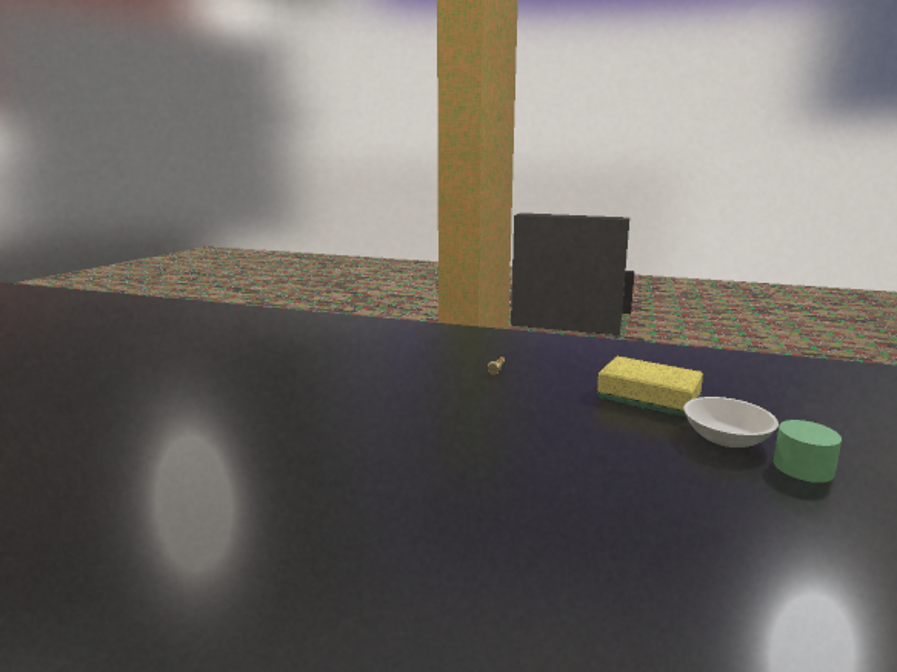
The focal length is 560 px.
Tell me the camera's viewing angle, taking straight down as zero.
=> 72 deg
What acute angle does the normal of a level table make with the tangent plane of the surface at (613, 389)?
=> 1 deg
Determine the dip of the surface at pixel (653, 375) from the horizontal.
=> 2 deg
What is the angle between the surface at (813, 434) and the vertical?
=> 90 deg
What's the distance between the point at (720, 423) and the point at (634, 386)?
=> 86 mm
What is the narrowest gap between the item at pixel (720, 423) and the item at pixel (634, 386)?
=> 5 mm
